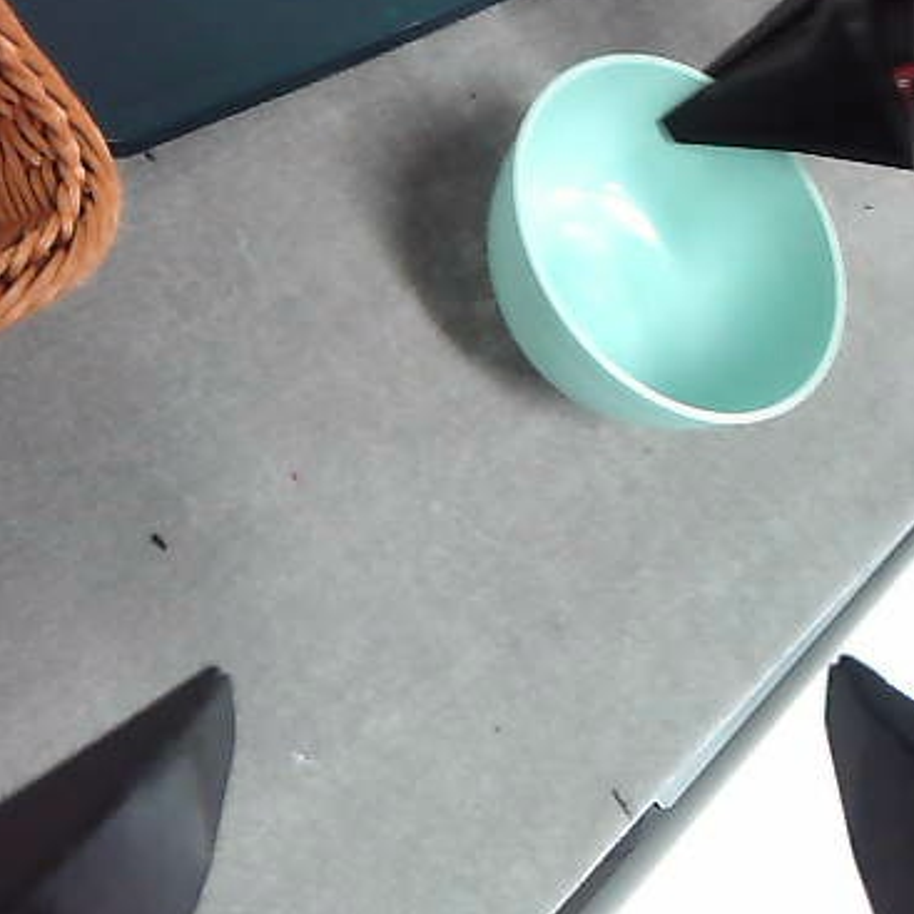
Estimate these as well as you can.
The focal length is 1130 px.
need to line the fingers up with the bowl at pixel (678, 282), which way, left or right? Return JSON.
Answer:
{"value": "right"}
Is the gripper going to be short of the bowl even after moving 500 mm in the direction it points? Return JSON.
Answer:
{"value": false}
